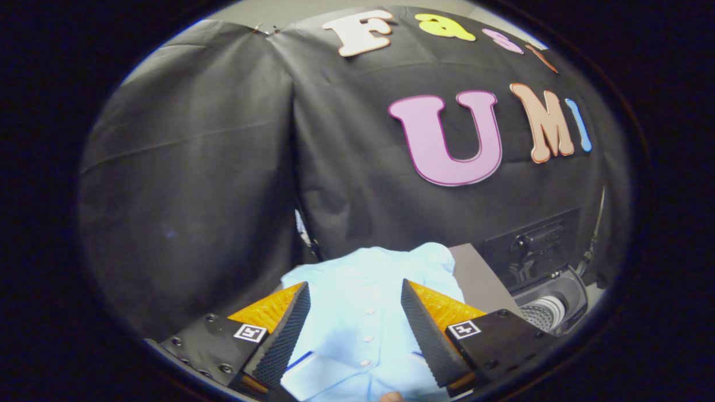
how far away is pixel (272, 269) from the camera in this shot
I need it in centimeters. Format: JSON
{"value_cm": 36.9}
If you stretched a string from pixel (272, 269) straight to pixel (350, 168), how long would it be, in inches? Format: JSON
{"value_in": 14.4}
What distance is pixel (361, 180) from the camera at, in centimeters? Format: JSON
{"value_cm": 53.2}
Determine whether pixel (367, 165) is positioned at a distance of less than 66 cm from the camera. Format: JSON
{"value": true}
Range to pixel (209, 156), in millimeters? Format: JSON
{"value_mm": 266}
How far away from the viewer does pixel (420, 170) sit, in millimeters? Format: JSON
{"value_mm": 487}
